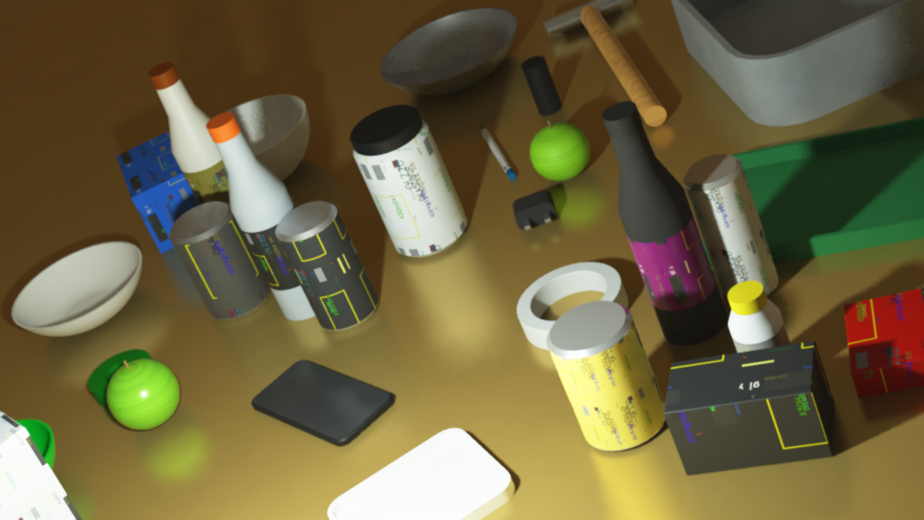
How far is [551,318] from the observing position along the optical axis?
1698mm

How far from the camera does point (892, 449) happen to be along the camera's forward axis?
138.6cm

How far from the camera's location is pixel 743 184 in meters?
1.547

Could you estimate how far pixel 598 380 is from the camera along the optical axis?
1455mm

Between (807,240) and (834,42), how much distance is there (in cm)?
26.8

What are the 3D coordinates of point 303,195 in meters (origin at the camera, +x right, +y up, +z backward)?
(-0.186, 0.076, -2.086)

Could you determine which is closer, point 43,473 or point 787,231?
point 43,473

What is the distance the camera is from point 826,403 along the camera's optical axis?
1.417 m

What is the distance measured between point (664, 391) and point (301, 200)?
0.670m

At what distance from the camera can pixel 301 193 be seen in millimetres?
2091

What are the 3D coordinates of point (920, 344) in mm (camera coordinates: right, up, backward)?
(369, -68, -1432)

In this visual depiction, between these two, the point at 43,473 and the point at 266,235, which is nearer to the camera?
the point at 43,473

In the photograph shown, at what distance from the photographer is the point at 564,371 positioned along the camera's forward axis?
1466 millimetres

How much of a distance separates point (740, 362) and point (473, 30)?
0.921m

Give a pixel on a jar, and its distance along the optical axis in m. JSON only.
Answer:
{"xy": [408, 180], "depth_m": 1.818}

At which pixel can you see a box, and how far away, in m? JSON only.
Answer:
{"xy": [751, 409], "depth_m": 1.390}

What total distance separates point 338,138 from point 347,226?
0.221 meters

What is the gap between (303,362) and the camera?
1774 mm

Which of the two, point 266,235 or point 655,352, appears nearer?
point 655,352
